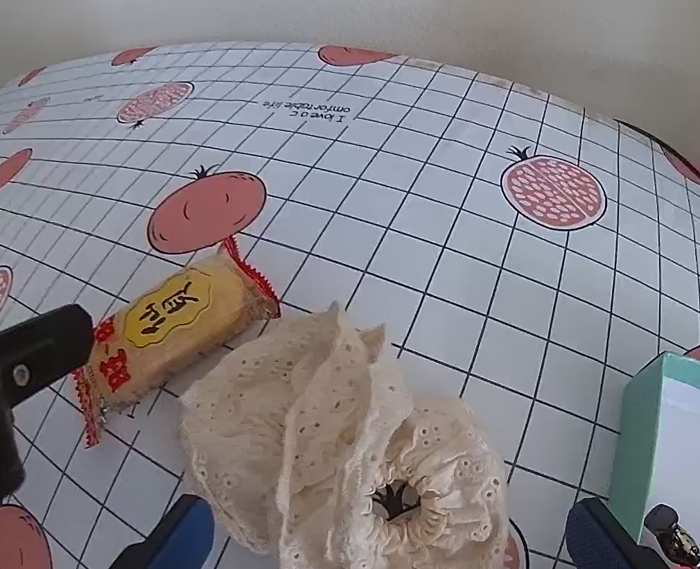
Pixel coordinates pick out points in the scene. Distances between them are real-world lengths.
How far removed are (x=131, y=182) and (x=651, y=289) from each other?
304 mm

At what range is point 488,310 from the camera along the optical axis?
175 millimetres

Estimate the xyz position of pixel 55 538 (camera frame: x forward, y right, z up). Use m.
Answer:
(0.121, -0.128, -0.097)

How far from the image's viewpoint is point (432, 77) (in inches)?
11.25

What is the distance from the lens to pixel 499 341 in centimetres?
16.6

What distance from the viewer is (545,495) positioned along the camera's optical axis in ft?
0.43

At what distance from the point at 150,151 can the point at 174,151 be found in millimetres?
21

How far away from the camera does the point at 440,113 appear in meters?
0.26

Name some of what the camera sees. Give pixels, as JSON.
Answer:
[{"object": "frilly cream lace scrunchie", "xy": [358, 473]}]

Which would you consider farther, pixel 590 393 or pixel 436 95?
pixel 436 95

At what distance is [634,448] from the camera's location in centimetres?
12.4

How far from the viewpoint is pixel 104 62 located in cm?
37.4

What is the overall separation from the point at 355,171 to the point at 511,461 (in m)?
0.17

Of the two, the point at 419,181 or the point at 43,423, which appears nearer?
the point at 43,423

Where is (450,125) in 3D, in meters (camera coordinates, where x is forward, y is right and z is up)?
(0.250, 0.061, 0.103)

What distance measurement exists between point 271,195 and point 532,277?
0.14m

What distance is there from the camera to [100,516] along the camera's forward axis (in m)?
0.13
